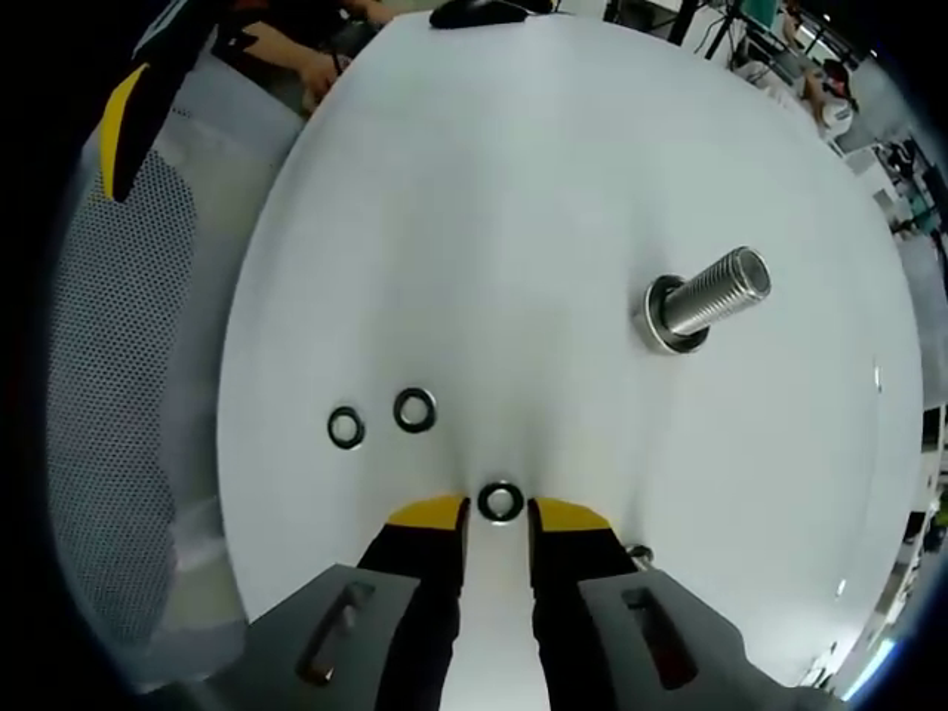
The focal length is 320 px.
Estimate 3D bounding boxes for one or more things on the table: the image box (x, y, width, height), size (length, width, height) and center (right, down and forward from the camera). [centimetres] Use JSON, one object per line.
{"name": "silver metal bolt", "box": [632, 247, 138, 107], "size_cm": [3.3, 3.0, 6.6], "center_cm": [8.1, -1.9, 9.8]}

